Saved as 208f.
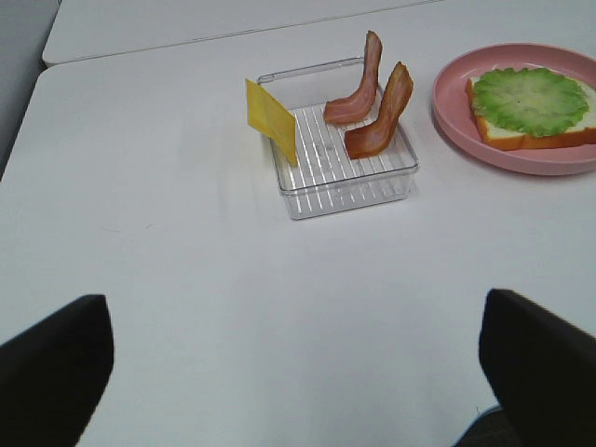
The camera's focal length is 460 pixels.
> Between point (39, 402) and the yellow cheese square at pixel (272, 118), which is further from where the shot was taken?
yellow cheese square at pixel (272, 118)
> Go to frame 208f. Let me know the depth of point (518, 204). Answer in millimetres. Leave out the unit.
446
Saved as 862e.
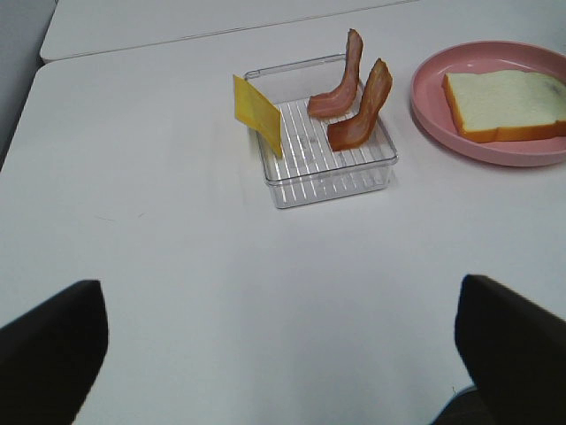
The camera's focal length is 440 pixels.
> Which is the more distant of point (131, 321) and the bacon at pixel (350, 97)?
bacon at pixel (350, 97)
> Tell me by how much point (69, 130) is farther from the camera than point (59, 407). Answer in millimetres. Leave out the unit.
474
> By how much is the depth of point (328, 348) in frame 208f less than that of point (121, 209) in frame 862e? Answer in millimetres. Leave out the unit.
107
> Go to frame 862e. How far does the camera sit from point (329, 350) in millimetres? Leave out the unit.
358
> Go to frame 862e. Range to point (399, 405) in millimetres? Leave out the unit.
327
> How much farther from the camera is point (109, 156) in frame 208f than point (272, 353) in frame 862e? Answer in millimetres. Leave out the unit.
183
